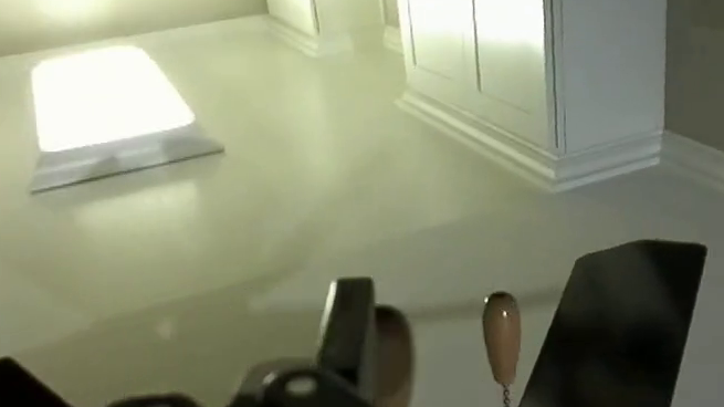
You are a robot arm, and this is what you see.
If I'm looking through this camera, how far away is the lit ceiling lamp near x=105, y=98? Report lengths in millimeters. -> 3002 mm
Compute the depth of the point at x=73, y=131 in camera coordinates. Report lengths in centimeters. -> 267.5 cm
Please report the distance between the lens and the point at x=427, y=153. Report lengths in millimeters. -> 2324 mm
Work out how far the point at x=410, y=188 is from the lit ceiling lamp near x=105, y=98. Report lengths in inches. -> 55.7 in
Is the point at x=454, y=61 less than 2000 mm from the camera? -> no
